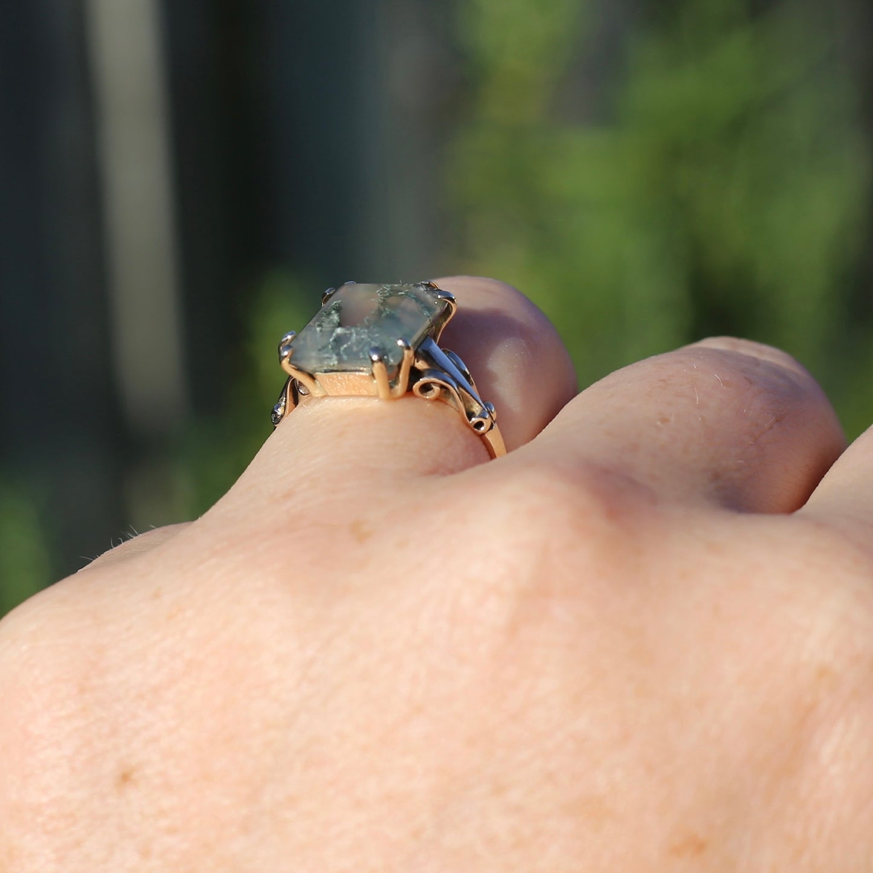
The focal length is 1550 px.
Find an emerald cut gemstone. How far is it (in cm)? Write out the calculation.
Pixel: (367, 327)
Edge pixels: (292, 358), (440, 298)
Span in pixels = sqrt((440 - 292)**2 + (358 - 298)**2) = 160 px
Actual span ~ 1.3 cm
Distance = focal length * actual span / span in pixels = 1550 * 1.3 / 160 = 12.6 cm
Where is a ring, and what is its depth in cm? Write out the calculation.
Pixel: (382, 353)
Edge pixels: (284, 335), (492, 406)
Span in pixels = sqrt((492 - 284)**2 + (406 - 335)**2) = 220 px
Actual span ~ 1.8 cm
Distance = focal length * actual span / span in pixels = 1550 * 1.8 / 220 = 12.7 cm
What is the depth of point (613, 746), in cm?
10.3
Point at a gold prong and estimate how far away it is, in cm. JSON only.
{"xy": [403, 369], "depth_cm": 12.5}
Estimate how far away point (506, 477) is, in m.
0.114
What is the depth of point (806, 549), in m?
0.108
